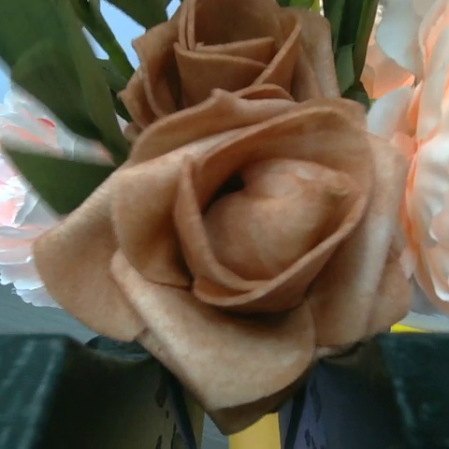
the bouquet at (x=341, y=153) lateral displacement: 21 mm right
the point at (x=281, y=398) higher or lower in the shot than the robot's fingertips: lower
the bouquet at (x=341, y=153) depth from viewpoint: 76 mm
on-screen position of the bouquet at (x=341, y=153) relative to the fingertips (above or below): above
